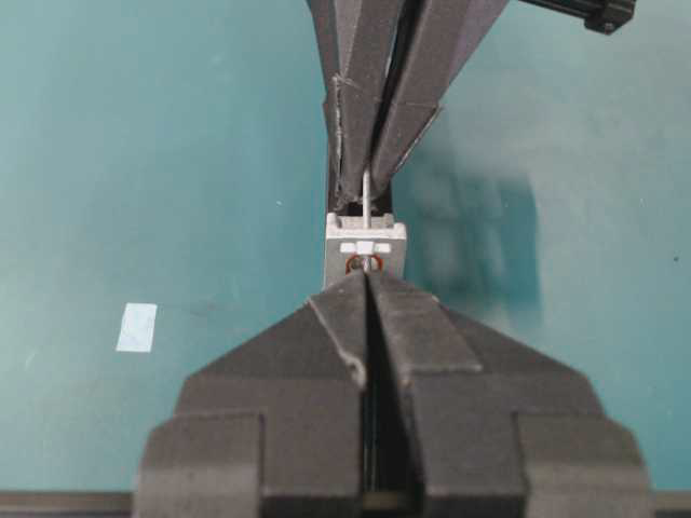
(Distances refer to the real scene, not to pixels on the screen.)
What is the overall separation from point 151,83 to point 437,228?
0.443 feet

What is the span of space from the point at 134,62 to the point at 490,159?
0.507 feet

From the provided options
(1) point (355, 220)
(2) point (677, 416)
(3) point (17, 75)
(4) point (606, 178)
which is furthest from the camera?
(3) point (17, 75)

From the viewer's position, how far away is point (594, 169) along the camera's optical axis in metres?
0.266

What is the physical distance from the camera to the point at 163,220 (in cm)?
24.6

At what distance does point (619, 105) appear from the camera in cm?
28.8

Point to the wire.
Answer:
(368, 199)

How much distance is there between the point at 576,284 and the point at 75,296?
16.5cm

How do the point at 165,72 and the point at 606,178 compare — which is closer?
the point at 606,178

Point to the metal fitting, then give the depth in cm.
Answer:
(366, 247), 17.7 cm

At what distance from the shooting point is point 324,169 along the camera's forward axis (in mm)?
262

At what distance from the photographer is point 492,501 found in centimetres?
6.7

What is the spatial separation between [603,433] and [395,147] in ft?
0.328

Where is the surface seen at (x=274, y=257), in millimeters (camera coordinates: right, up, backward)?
(-22, 4, -238)

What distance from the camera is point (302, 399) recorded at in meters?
0.078

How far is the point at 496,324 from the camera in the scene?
224 millimetres

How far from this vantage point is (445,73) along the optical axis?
5.97 inches

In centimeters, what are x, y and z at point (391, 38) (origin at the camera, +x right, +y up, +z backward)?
(1.1, 4.9, -14.8)

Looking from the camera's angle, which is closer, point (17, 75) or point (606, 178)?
point (606, 178)
